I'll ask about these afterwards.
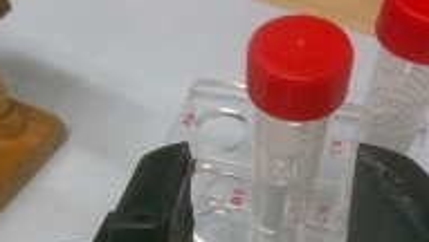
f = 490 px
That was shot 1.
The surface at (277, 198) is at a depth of 9.9 cm.
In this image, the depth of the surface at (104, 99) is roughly 27.3 cm.
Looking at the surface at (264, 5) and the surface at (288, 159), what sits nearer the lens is the surface at (288, 159).
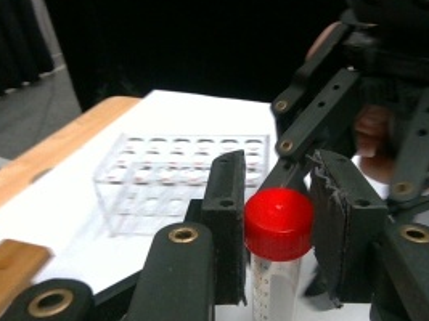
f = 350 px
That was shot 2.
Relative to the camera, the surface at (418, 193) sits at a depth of 11.3 cm.
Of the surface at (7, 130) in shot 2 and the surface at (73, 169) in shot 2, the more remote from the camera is the surface at (7, 130) in shot 2.
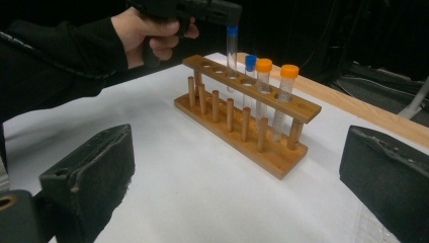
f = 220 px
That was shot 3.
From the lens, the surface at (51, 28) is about 27.4 cm away.
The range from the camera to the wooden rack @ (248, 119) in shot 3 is 30.1 cm.
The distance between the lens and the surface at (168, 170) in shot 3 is 30.5 cm.
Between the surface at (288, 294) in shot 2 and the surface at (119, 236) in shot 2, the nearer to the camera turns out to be the surface at (288, 294) in shot 2.
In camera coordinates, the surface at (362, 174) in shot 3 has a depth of 7.6 cm.
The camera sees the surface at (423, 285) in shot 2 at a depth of 5.2 cm.
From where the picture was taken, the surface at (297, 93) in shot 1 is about 9.1 cm away.
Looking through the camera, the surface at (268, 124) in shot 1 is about 9.9 cm away.
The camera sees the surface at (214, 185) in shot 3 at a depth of 28.6 cm.
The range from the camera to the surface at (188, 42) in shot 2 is 121.8 cm.
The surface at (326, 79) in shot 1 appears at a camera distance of 9.0 cm.
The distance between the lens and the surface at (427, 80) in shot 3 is 127.5 cm.
